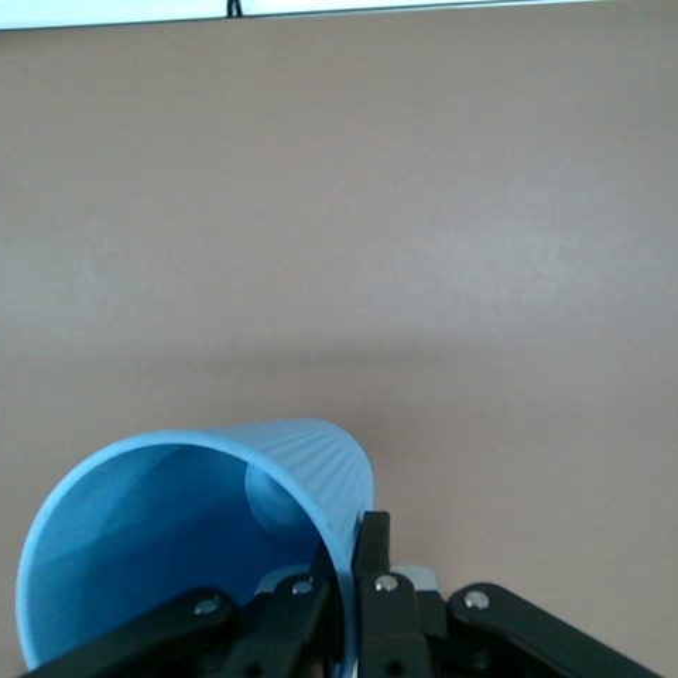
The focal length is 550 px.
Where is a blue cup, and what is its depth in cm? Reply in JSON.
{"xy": [165, 514], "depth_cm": 18.7}
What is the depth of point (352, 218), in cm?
55.9
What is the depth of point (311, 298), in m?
0.568
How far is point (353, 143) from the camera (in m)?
0.554
